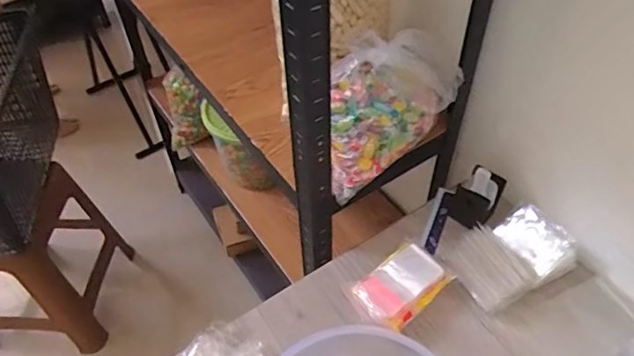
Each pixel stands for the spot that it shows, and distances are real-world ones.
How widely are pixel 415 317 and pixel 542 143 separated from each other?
324mm

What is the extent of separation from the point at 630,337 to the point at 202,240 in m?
1.269

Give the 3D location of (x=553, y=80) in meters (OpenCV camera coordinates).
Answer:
(0.334, -0.137, 0.723)

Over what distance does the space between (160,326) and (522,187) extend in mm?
1257

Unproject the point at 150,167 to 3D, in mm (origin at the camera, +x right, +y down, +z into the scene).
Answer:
(-619, -38, 1901)

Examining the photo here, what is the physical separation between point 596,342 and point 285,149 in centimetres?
51.2

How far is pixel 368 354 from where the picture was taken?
637 millimetres

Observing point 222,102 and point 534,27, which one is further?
point 222,102

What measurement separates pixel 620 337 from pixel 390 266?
12.43 inches

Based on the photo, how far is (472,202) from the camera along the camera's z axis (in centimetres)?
81.0

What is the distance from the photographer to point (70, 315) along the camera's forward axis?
1.317 m

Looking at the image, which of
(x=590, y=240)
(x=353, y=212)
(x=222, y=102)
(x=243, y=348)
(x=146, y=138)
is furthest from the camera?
(x=146, y=138)

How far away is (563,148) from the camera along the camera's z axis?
0.761 m

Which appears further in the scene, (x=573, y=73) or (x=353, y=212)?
(x=353, y=212)

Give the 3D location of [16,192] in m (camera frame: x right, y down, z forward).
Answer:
(-0.730, 0.035, 1.244)

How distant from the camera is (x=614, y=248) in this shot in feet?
2.457

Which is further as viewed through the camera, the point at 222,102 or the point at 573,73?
the point at 222,102

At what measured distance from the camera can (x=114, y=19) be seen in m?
2.575

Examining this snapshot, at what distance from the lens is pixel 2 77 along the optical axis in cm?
121.8

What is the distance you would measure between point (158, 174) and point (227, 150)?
34.06 inches

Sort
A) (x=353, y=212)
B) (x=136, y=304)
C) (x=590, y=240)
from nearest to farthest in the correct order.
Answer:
(x=590, y=240), (x=353, y=212), (x=136, y=304)

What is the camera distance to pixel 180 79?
1.192 metres

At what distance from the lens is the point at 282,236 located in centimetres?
121.0
